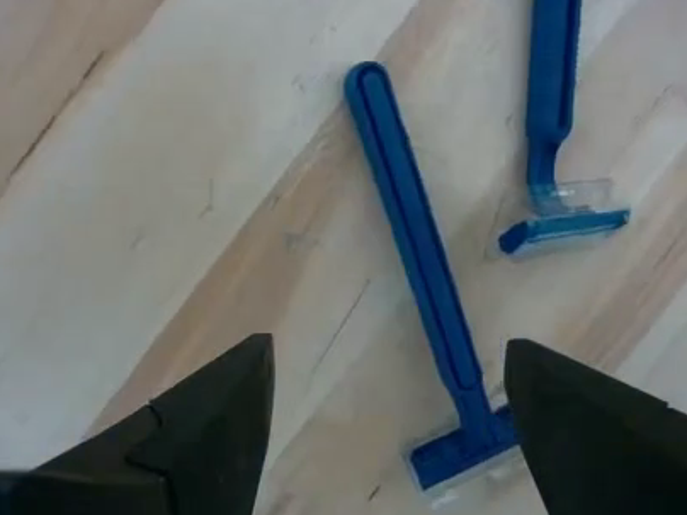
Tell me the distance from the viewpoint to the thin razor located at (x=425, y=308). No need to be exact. Roughly 14 centimetres.
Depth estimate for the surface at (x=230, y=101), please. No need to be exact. Roughly 13 centimetres.
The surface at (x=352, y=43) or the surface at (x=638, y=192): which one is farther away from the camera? The surface at (x=638, y=192).
